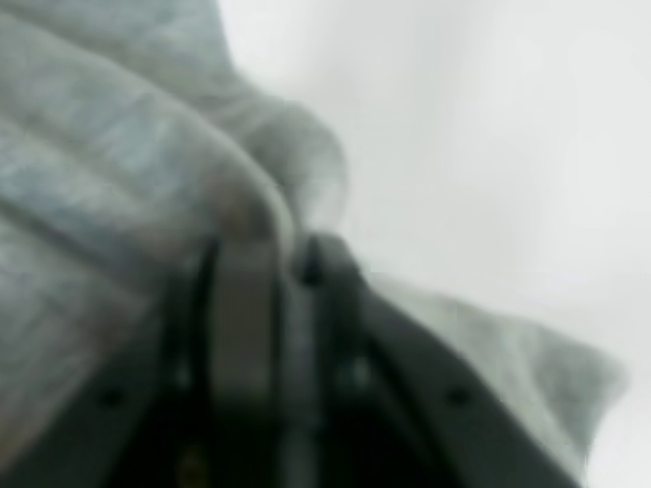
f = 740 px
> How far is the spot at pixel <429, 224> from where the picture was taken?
21.3 centimetres
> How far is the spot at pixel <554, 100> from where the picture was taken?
22.6 centimetres
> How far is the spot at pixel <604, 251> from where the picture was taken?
22.0 centimetres
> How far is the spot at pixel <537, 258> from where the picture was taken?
21.6 centimetres
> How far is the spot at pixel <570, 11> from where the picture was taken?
23.1 centimetres
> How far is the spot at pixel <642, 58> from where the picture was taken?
23.3 centimetres
